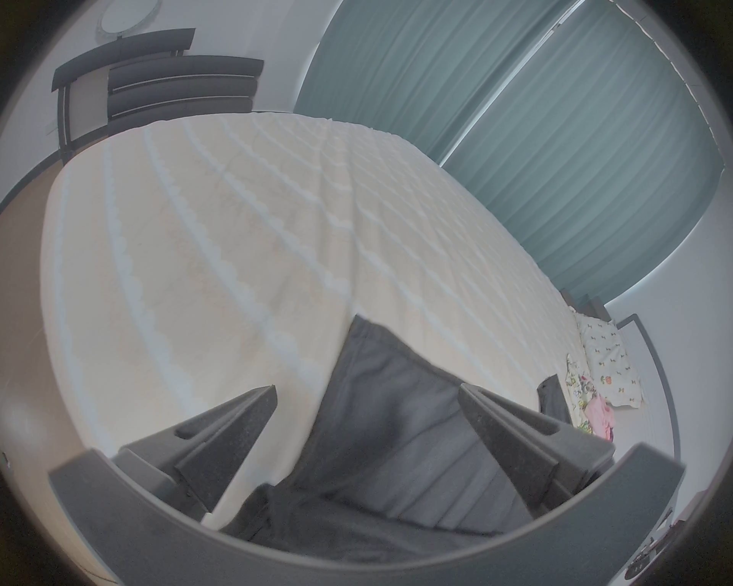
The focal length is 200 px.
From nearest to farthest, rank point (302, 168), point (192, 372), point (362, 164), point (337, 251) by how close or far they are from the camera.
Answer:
point (192, 372), point (337, 251), point (302, 168), point (362, 164)

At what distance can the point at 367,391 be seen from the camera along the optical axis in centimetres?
14.6

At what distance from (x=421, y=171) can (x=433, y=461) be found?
0.832 m

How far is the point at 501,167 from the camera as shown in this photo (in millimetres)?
1047

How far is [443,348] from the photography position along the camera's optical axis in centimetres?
22.6

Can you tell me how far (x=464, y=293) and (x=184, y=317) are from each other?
366 mm

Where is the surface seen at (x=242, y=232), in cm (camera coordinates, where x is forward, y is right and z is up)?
(17.9, -12.7, 6.2)

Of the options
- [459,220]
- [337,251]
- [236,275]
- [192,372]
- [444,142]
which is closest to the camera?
[192,372]

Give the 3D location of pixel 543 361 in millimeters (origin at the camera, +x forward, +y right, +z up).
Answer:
(359, 424, -164)

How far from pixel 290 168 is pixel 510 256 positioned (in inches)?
30.59

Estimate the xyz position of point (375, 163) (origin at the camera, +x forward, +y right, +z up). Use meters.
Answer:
(0.471, 0.025, 0.346)

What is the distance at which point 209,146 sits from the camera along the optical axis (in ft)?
0.739

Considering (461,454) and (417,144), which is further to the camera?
(417,144)

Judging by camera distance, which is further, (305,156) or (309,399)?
(305,156)

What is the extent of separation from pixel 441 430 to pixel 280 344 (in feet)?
0.534

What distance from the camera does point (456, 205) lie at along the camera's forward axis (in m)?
0.613

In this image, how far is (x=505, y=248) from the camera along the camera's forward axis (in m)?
0.678

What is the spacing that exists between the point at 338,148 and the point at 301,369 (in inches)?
19.60

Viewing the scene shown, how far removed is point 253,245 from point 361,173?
1.038 feet

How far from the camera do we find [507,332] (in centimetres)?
32.9

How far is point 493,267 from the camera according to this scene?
0.465 m

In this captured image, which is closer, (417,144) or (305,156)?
(305,156)

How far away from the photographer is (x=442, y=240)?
38.8 cm
